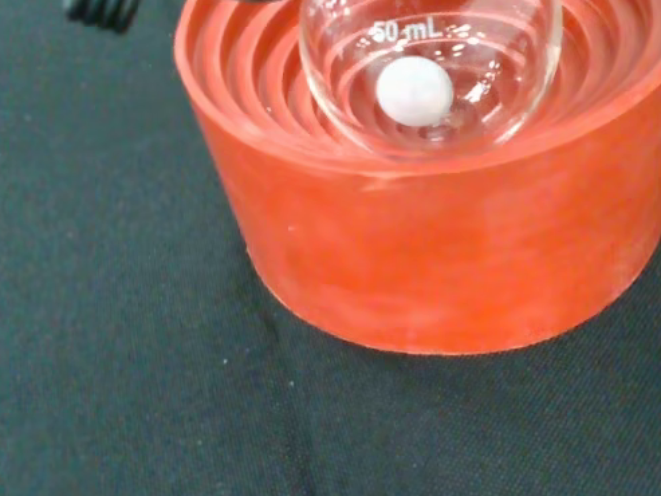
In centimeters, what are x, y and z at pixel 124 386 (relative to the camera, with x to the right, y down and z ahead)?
(-4.0, 2.7, 16.3)

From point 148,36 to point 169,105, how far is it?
0.122ft

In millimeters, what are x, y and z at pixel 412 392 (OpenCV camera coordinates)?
(15, 27, 151)

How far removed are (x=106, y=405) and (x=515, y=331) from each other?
79 millimetres

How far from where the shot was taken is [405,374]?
15.4 centimetres

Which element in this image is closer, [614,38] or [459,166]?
[459,166]

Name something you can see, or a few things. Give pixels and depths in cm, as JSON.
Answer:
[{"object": "single small white ball", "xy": [416, 93], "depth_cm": 14.0}]

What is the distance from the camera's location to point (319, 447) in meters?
0.147

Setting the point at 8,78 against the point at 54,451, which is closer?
the point at 54,451

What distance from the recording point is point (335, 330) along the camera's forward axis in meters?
0.160

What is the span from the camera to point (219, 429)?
0.502 feet

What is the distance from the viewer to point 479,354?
0.154 m

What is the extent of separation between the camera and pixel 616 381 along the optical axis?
0.146 m

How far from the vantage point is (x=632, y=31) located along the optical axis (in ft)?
0.477

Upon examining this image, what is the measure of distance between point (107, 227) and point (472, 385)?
0.311 feet

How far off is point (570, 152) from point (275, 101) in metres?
0.062

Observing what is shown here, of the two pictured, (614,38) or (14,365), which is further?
(14,365)

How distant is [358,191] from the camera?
12.4 centimetres
